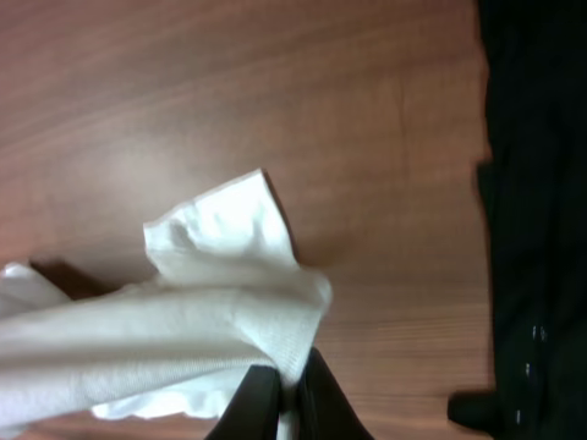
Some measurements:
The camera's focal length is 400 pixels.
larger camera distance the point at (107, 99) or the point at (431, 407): the point at (107, 99)
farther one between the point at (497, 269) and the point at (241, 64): the point at (241, 64)
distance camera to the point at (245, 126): 41 centimeters
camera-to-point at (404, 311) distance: 38 centimeters
